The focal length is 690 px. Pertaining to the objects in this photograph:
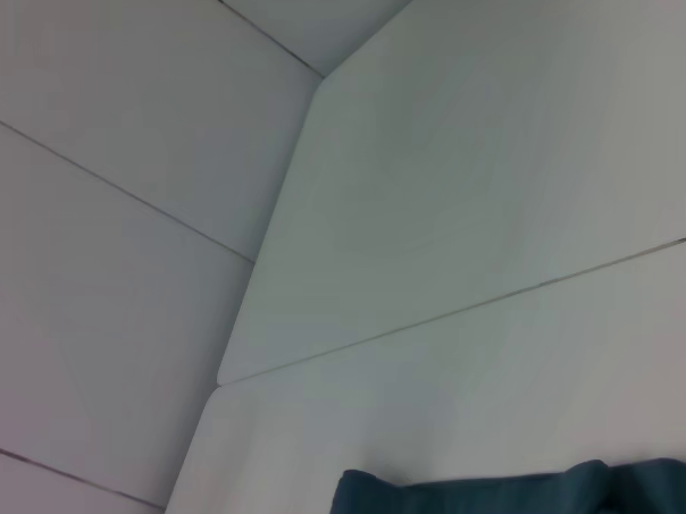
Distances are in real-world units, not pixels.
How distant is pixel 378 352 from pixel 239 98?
0.598 meters

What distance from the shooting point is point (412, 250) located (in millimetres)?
685

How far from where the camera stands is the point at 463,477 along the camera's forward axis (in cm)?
48.2

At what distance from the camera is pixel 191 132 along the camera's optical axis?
1.036 m

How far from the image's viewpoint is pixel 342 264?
799mm

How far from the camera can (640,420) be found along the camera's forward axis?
39.2 centimetres

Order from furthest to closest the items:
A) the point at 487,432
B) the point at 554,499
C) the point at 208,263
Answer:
the point at 208,263, the point at 487,432, the point at 554,499

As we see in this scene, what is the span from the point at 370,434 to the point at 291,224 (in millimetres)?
464

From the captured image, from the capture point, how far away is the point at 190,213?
3.317 feet

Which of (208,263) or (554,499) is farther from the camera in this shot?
(208,263)

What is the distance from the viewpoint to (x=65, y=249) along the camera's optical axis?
90.6 cm

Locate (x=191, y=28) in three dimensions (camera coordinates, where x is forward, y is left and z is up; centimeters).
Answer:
(106.8, 23.3, 35.1)

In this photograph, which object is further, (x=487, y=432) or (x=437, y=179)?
(x=437, y=179)

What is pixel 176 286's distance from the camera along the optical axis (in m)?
0.978

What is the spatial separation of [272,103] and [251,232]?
224 millimetres

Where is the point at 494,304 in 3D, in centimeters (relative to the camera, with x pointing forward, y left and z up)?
(54.4, -12.0, -3.8)

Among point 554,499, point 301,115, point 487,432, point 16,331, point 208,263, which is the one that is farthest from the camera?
point 301,115

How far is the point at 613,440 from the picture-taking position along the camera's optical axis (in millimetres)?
400

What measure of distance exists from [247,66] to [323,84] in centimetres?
13.9

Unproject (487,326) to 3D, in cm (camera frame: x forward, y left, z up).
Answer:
(53.7, -11.3, -5.4)

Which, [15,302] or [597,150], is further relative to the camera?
[15,302]

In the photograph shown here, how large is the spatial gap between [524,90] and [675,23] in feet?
0.505
